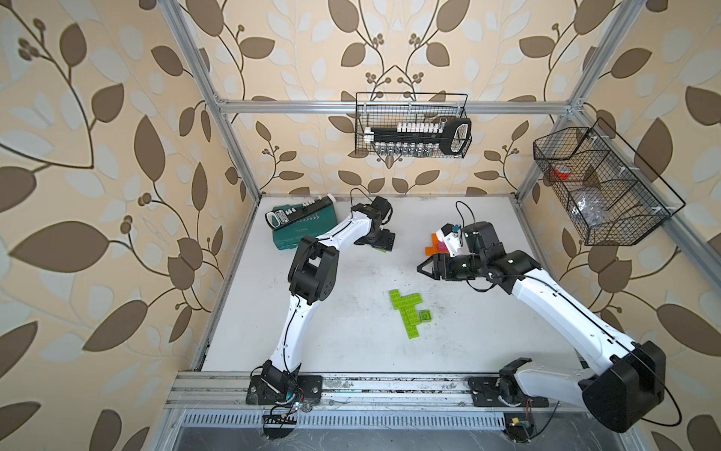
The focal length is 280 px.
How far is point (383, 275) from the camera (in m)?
0.983
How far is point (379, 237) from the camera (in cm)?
89.6
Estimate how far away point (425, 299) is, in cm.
92.7
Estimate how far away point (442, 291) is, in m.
0.948
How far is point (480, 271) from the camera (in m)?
0.591
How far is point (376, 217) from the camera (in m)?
0.775
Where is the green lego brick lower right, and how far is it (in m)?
(412, 332), 0.855 m
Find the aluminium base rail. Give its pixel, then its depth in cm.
(210, 403), 73.4 cm
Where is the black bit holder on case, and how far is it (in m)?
(275, 218), 1.068 m
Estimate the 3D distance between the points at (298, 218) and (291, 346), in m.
0.536
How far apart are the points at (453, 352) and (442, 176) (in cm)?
69.0
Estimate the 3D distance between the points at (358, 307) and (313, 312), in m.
0.287
